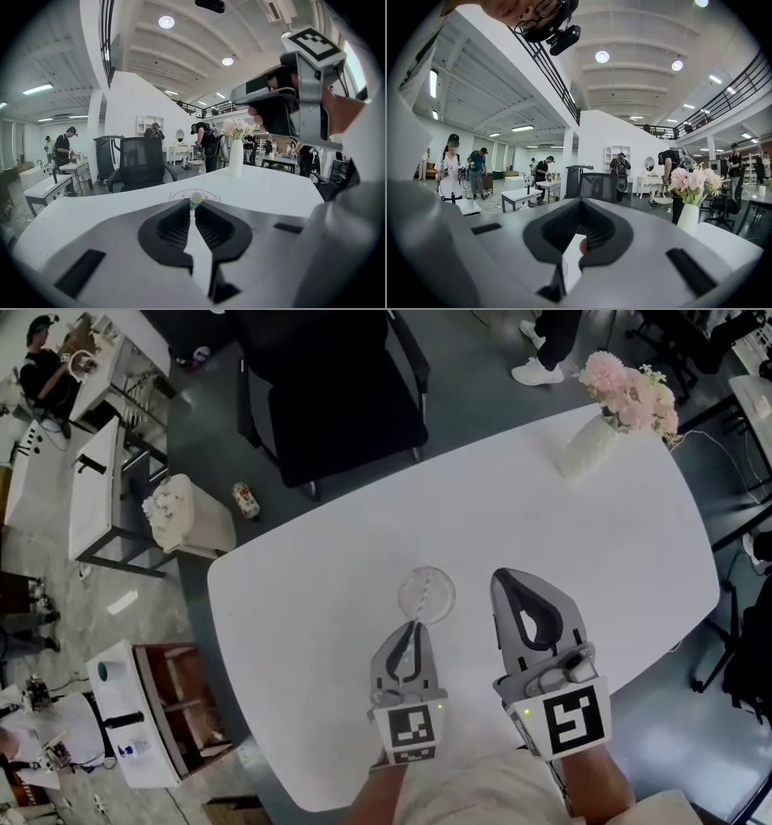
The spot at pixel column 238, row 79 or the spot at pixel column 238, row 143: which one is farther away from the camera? The spot at pixel column 238, row 79
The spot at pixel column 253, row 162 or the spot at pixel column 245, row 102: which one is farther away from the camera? The spot at pixel column 253, row 162
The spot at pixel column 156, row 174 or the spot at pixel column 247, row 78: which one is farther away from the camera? The spot at pixel column 247, row 78
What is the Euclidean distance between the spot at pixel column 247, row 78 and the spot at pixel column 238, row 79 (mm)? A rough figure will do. 675 millimeters
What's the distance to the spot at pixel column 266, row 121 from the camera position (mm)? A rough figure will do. 138 millimeters
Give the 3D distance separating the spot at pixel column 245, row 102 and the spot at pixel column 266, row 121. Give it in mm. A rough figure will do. 54 millimeters
